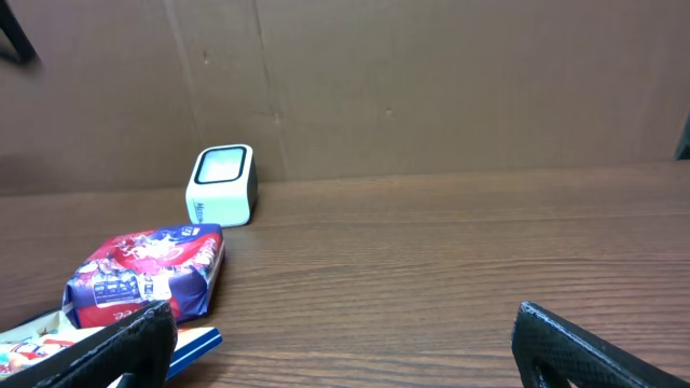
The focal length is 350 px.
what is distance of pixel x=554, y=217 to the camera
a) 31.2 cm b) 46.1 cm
b)
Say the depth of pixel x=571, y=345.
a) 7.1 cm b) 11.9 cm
a)
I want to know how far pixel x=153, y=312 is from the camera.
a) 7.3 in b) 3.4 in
b)
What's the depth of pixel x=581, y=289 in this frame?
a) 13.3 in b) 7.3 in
a)
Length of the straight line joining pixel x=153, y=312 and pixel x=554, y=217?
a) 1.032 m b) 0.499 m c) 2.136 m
b)
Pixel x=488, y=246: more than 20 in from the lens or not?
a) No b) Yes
a)
